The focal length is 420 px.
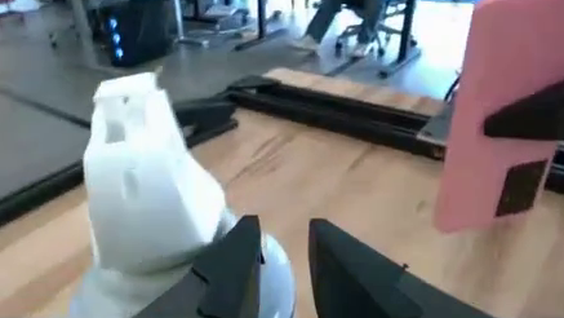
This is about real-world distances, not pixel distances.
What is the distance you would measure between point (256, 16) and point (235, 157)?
3995 millimetres

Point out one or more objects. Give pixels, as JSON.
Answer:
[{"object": "white cap", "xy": [143, 177]}]

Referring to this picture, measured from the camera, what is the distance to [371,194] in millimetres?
435

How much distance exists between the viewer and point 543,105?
23.4cm

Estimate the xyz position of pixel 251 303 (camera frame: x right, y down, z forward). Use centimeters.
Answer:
(-0.5, 2.5, 7.1)

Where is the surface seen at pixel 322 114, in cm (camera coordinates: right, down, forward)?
(5.2, -5.9, 56.8)

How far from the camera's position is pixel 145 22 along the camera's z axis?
3456 mm

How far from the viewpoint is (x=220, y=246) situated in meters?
0.084

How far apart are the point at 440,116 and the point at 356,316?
1.670 ft

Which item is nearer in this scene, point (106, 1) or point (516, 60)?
point (516, 60)

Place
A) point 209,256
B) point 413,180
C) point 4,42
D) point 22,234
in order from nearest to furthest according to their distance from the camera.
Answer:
point 209,256 → point 22,234 → point 413,180 → point 4,42

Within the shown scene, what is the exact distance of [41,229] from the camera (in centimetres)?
38.7

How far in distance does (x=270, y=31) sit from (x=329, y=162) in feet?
12.335

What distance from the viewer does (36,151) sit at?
221.8 cm

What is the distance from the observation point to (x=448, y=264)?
1.143 feet

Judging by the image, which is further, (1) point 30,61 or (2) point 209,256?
(1) point 30,61

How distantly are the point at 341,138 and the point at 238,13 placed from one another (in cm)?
397.9

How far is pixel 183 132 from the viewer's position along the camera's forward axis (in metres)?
0.518
